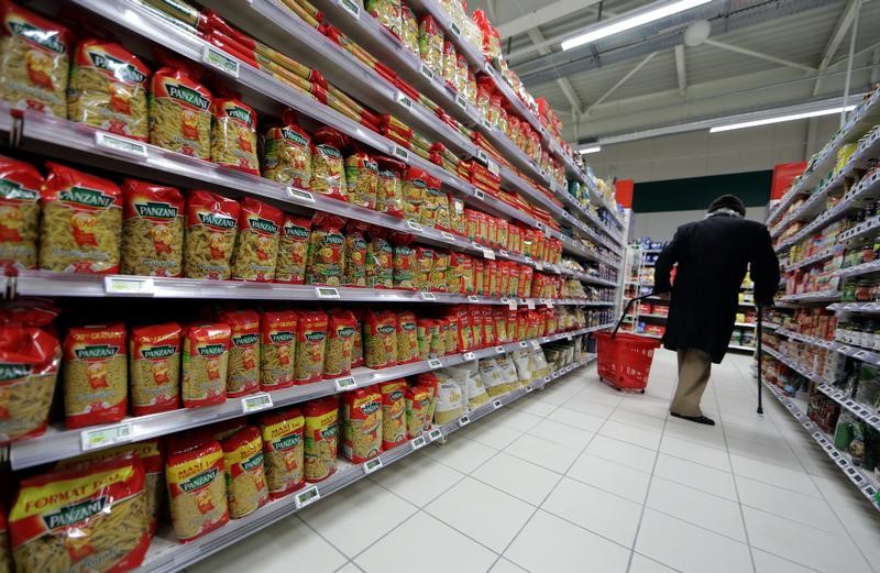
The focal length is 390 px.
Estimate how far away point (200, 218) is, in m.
1.09
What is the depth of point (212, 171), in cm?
109.4
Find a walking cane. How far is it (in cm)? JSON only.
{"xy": [759, 360], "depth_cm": 268.6}
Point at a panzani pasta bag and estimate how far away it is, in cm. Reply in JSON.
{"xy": [79, 222], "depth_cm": 92.6}
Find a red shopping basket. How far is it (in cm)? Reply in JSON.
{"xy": [625, 356], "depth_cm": 295.2}
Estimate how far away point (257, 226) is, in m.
1.18
